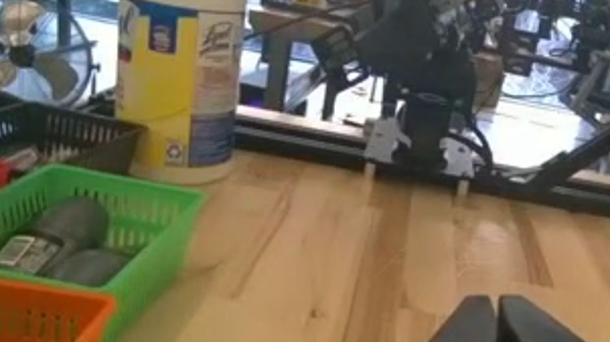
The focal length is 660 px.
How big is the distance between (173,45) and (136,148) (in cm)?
10.1

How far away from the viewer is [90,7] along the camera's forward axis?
15.311 feet

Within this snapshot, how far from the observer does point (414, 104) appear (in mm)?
730

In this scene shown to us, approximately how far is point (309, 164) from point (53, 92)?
2908mm

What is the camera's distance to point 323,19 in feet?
6.53

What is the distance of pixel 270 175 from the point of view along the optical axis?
70.7 centimetres

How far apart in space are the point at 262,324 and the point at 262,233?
0.462 feet

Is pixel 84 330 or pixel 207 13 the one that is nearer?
pixel 84 330

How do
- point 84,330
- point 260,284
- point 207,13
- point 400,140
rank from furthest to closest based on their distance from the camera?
1. point 400,140
2. point 207,13
3. point 260,284
4. point 84,330

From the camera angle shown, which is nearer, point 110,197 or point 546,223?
point 110,197

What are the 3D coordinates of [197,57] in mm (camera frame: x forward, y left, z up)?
(608, 88, 97)

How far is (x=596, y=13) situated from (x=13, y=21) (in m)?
2.68

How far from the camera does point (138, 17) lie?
0.60 m

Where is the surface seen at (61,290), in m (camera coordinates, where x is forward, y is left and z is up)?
(0.344, 0.114, -0.059)

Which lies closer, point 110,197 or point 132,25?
point 110,197

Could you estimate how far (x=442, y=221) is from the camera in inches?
25.21

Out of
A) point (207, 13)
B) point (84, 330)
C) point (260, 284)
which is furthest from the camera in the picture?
point (207, 13)

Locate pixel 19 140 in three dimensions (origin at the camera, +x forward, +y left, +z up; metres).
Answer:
(0.632, 0.240, 0.024)

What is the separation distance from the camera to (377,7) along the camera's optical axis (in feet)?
1.96

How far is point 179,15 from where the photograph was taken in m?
0.59

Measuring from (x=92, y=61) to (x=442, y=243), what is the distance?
320.1cm

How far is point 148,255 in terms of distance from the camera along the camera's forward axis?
39.5cm

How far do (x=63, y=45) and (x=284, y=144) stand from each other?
3.00 metres
